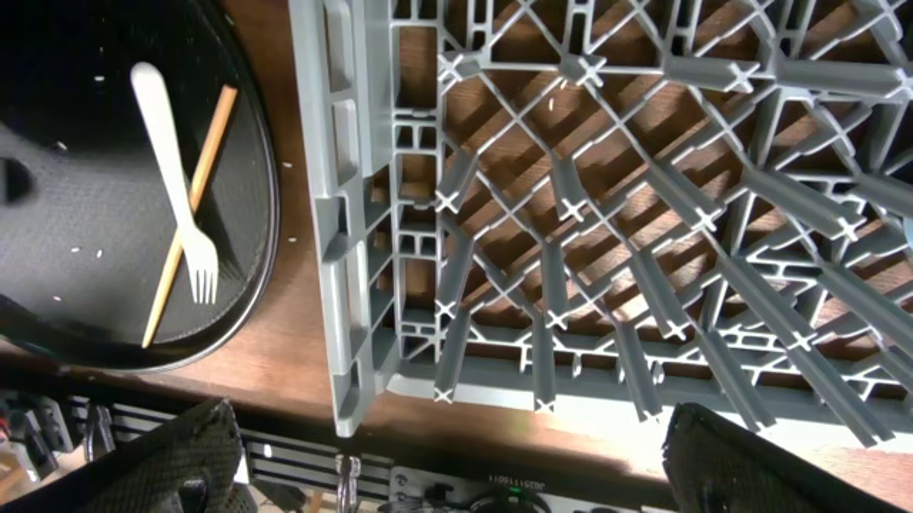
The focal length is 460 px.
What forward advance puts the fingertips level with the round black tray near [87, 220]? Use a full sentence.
Along the gripper's pointing direction, the round black tray near [87, 220] lies ahead of the fingertips by 24.9 centimetres.
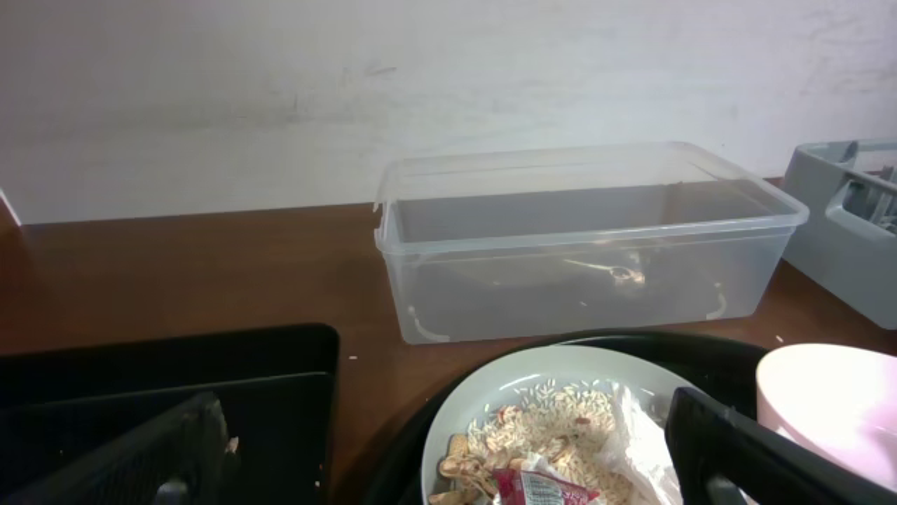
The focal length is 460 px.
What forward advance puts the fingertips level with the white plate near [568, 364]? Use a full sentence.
Along the gripper's pointing direction, the white plate near [568, 364] lies ahead of the fingertips by 17.7 centimetres.
